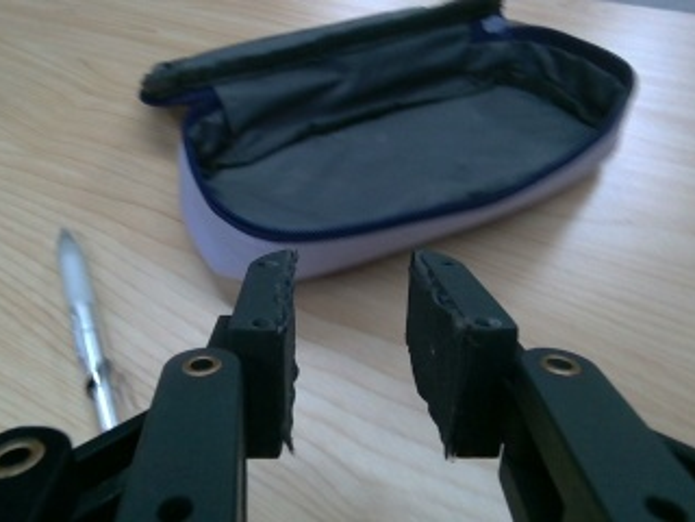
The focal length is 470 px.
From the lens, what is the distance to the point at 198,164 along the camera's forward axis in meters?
0.234

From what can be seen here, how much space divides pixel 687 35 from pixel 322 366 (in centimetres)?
35.7

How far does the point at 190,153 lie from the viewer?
223 millimetres

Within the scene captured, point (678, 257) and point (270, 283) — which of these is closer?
point (270, 283)

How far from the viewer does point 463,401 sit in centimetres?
7.8

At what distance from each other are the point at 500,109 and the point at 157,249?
205mm

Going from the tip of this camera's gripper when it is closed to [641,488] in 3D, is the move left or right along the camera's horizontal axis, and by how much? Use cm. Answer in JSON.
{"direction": "right", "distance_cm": 3.0}

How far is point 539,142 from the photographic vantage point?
0.263 meters

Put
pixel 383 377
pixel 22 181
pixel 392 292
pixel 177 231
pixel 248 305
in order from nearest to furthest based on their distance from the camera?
pixel 248 305
pixel 383 377
pixel 392 292
pixel 177 231
pixel 22 181

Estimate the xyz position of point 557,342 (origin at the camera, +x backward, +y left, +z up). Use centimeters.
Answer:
(-18.9, -8.1, -3.2)

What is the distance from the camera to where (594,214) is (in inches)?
9.21

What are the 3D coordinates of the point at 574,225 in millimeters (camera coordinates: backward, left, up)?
(-229, -106, 17)

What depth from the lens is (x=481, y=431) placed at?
8.0 cm

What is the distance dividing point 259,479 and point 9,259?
0.162 metres

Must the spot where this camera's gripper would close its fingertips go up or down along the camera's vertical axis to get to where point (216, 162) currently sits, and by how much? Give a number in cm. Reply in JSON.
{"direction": "up", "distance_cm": 5.8}

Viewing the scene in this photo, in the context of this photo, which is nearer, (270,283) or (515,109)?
(270,283)

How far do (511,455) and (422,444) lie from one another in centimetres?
9.4

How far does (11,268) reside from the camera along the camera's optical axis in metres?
0.210

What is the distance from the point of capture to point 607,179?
0.250 m

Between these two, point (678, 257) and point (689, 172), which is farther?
point (689, 172)

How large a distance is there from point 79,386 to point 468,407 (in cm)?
15.7

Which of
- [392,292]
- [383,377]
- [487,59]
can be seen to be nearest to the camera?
[383,377]

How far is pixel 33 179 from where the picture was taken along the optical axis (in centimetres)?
25.1

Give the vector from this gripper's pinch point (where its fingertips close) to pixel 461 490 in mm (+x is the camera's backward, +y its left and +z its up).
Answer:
(-42, -36, -67)

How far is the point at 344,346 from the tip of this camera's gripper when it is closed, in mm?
79

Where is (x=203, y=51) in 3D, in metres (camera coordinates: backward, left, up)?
(-0.343, 0.107, 0.156)

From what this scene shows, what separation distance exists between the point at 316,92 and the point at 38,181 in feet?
0.530
